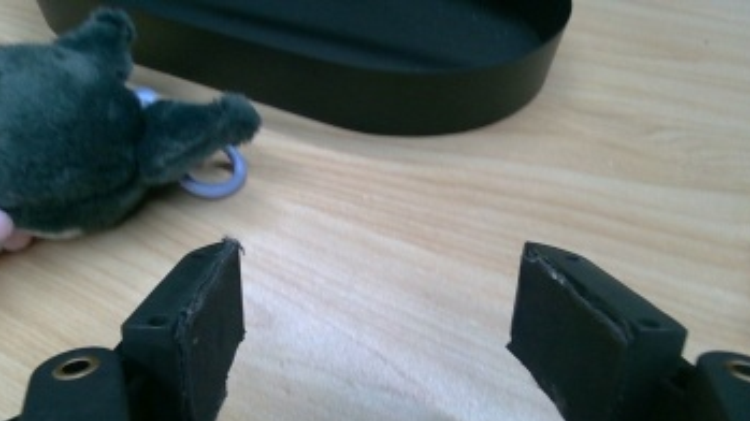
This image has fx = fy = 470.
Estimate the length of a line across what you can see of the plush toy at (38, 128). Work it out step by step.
Real size ≈ 6.2 cm
Edge pixels: (5, 46), (81, 234)
Apparent size = √((81 - 5)² + (234 - 46)²) = 203 px
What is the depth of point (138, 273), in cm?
15.1
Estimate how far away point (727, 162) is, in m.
0.187
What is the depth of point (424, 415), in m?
0.123
